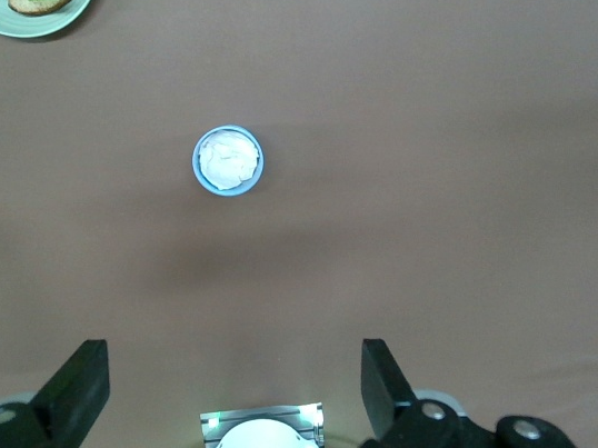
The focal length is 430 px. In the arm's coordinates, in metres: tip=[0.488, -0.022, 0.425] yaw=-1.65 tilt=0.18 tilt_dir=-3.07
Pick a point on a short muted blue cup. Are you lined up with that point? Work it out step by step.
Short muted blue cup: at (249, 183)
Spot straight below the gripper: (246, 158)
Error right in the image ≈ 0.003 m
Error up in the image ≈ -0.029 m
Image right, in the arm's axes = (cos(yaw), sin(yaw)) = (cos(-1.65), sin(-1.65)) = (-0.079, -0.997)
Image up, in the arm's axes = (-sin(yaw), cos(yaw)) = (0.997, -0.079)
Move = error right · image right + error up · image up = 0.003 · (-0.079, -0.997) + (-0.029) · (0.997, -0.079) = (-0.029, -0.001) m
Target = tip + move = (0.488, -0.022) + (-0.029, -0.001) = (0.459, -0.023) m
Length of the move = √((-0.029)² + (-0.001)²) = 0.029 m
Lined up (within 0.02 m)? 0.029 ≥ 0.02, so no
